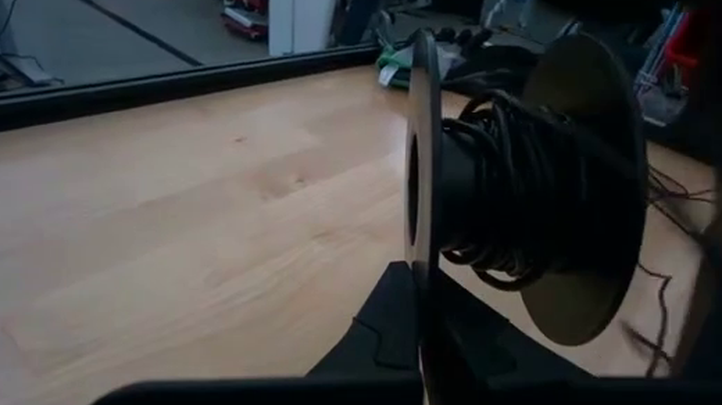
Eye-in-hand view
Q: Please report the distance between the lens and the point at <378, 43>. Give it in metres. Number only.
A: 0.597
Q: The point at <197, 154> is how far from the camera? Give it in metres. Number only.
A: 0.335
Q: Using depth, how far is the point at <197, 154> from the point at <433, 179>? Give it in metres. Number only.
A: 0.284
Q: Range to the point at <34, 199>? Give it in metres. Number only.
A: 0.267
Q: Is the point at <183, 22> further back in the scene than the point at <363, 49>? Return a boolean.
A: True
